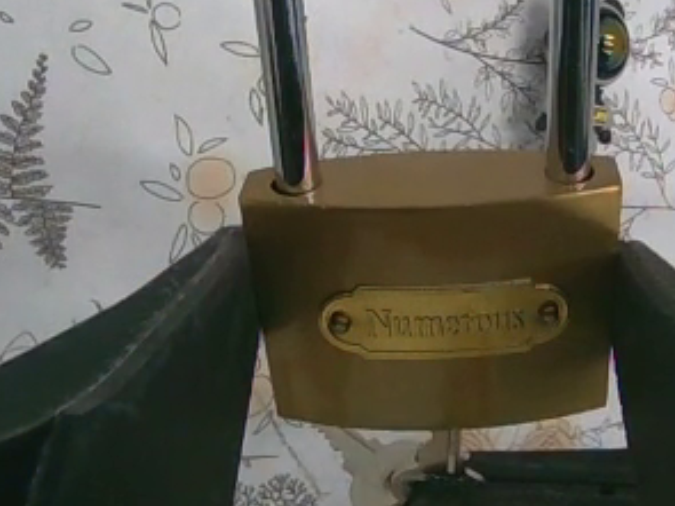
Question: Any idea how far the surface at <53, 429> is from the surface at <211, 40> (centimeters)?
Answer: 16.1

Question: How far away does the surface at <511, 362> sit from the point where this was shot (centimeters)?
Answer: 14.0

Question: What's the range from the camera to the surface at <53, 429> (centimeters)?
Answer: 7.8

